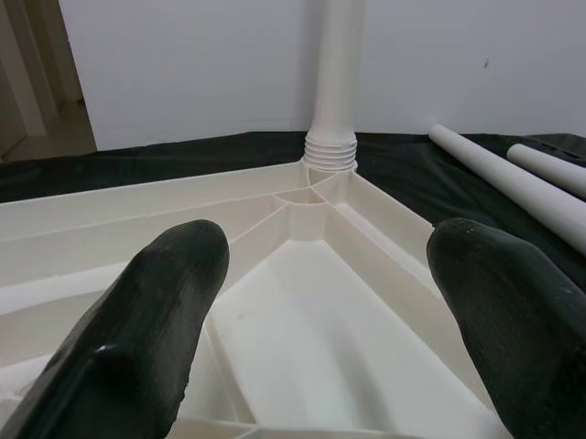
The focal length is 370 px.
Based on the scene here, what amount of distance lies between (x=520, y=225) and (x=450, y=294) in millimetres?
304

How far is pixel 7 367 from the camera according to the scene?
18.9cm

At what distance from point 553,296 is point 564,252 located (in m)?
0.302

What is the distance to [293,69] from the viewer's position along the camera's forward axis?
45.3 centimetres

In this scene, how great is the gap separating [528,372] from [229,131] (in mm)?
447

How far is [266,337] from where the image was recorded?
22.3cm

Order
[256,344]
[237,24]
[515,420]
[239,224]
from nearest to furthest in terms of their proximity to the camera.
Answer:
[515,420] → [256,344] → [239,224] → [237,24]

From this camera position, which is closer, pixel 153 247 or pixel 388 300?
pixel 153 247

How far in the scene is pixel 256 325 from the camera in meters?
0.231

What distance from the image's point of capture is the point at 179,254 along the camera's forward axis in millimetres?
75

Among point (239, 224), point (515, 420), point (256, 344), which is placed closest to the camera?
point (515, 420)

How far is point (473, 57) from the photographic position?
506 mm

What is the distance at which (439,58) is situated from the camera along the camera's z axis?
19.42 inches

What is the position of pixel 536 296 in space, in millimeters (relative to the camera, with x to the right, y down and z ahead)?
(41, 13, 63)

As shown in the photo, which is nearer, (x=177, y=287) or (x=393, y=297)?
(x=177, y=287)

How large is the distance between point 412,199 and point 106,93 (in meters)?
0.358

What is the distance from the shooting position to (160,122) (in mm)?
446

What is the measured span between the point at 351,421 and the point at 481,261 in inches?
5.42

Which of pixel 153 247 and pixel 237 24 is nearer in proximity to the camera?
pixel 153 247

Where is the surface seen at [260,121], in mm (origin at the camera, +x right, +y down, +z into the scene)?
(-46, -125, 474)

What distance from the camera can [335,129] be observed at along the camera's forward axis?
13.15 inches

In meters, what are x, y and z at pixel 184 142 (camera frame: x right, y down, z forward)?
(-0.140, -0.096, 0.463)

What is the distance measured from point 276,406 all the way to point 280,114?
37.0cm
